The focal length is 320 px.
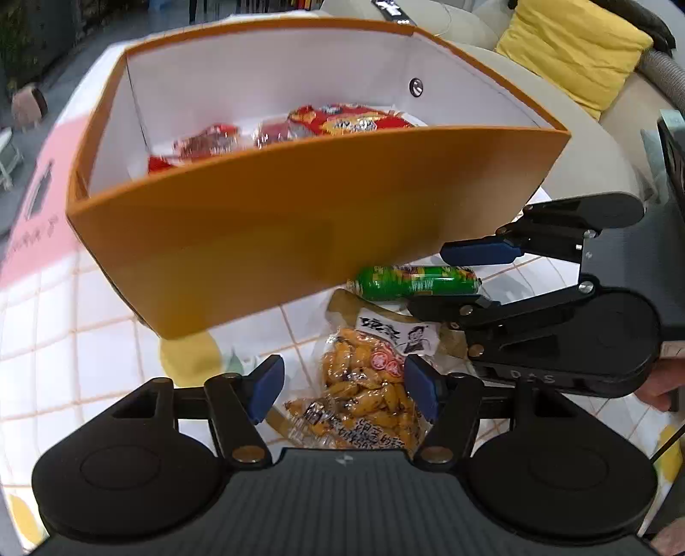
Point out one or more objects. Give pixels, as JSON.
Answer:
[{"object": "tiled worktop", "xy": [56, 342]}]

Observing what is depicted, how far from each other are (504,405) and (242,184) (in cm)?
11.2

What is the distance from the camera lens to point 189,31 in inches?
6.87

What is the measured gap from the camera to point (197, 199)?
0.098m

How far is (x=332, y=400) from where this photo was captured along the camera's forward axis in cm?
14.6

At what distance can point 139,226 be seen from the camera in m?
0.093

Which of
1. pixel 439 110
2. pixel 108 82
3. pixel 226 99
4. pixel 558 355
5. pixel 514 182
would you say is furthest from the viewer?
pixel 439 110

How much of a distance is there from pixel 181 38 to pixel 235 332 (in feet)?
0.787

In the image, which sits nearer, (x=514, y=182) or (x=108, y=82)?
(x=108, y=82)

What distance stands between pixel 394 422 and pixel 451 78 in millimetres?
298

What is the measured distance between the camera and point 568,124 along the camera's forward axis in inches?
18.72

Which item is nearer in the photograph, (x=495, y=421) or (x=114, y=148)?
(x=114, y=148)

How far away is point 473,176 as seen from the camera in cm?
15.9

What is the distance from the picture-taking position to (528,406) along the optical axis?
0.072 metres

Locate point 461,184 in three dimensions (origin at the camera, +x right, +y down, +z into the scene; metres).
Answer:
(0.065, -0.056, 0.163)

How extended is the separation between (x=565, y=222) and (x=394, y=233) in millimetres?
104

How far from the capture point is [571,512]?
35 mm

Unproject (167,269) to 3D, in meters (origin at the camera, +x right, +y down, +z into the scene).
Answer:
(-0.073, -0.007, 0.118)
